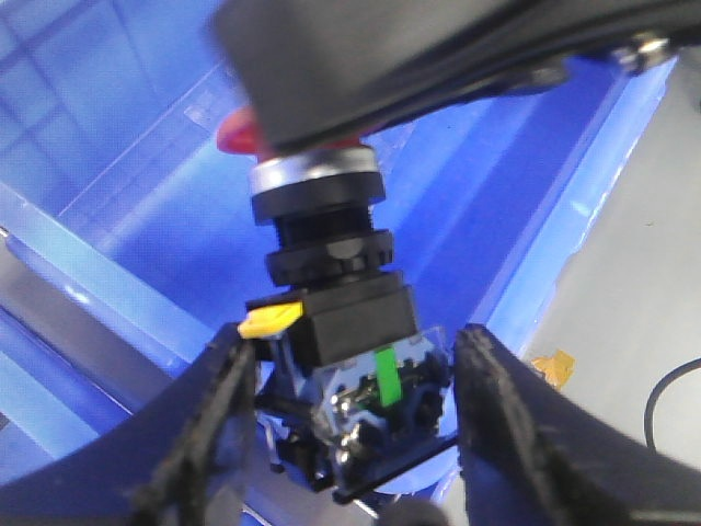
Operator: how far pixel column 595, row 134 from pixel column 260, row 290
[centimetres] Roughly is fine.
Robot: They're about 24 centimetres apart.
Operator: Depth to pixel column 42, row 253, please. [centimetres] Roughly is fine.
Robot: It's about 22 centimetres away.
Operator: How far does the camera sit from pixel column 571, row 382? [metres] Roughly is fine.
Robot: I'd estimate 1.12 metres.
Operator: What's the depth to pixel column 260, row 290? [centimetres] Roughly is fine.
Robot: About 39 centimetres.
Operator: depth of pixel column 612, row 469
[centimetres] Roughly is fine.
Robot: It's 6 centimetres away.
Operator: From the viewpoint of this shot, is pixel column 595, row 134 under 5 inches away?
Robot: No.
